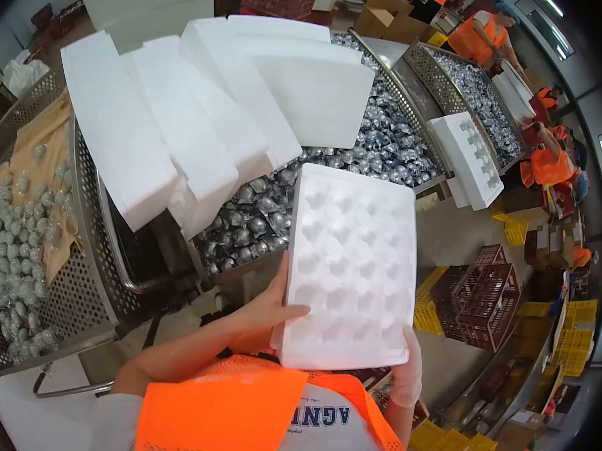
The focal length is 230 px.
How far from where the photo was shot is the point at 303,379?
22.7 centimetres

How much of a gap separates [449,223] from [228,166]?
2.176 m

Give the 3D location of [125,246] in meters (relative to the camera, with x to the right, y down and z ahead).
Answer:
(-0.447, 0.052, 0.466)

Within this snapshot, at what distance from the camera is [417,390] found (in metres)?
0.339

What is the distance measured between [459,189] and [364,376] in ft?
2.639

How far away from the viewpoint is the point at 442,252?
70.07 inches

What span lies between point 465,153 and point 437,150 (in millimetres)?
119

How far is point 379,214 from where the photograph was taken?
18.70 inches

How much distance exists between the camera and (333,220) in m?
0.424

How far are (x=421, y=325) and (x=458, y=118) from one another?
1.401 meters

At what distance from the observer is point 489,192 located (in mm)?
691

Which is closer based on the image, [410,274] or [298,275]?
[298,275]

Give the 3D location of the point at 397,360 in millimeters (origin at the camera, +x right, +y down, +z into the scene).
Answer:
(192, 258, 364)

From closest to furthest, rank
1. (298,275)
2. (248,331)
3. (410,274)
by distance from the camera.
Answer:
(248,331) < (298,275) < (410,274)

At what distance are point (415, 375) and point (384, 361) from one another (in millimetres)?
89

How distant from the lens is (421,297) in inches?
56.09

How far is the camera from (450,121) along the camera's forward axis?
2.227 feet

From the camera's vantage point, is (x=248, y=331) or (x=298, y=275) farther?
(x=298, y=275)

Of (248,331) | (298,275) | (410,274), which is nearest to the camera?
(248,331)

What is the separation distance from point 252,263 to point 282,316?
22.4cm

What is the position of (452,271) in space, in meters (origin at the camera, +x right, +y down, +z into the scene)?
(1.071, 0.311, 1.348)

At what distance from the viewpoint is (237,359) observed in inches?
12.67
